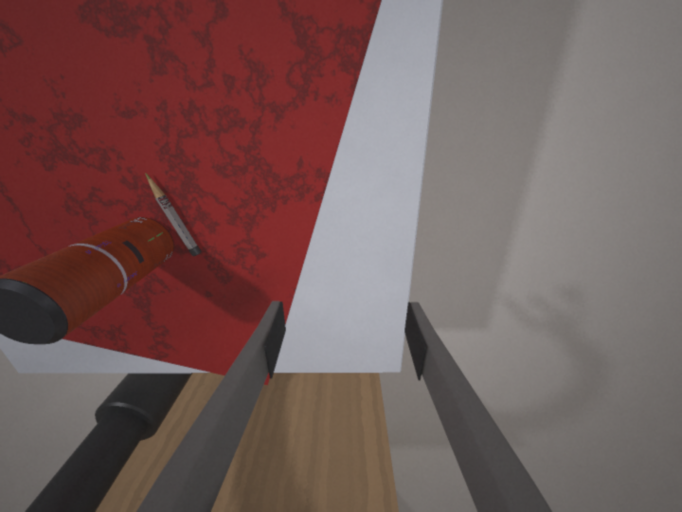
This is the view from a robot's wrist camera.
Report the point-to-point distance between the can at column 79, row 281 and the pencil at column 174, row 218. Report lengths in cm. Leave out the unit.
10.2
How much further from the camera does the pencil at column 174, row 218 appear to be than the can at column 79, row 281 in cm? Leave out the unit.
8.4
Of the spot at column 652, row 117 and the spot at column 151, row 131, which has the smaller depth?
spot at column 151, row 131
How far away from the viewer does the spot at column 81, row 426 sit in cm? Leave out the unit.
145.8
Depth reading at the spot at column 390, row 363 in cm? Leave out the unit.
37.1
Which is further off, the spot at column 468, row 206 or the spot at column 406, row 142?
spot at column 468, row 206
Please report the distance between the lens and the spot at column 622, row 207. Report lengths in cm. Leave out the unit.
91.0
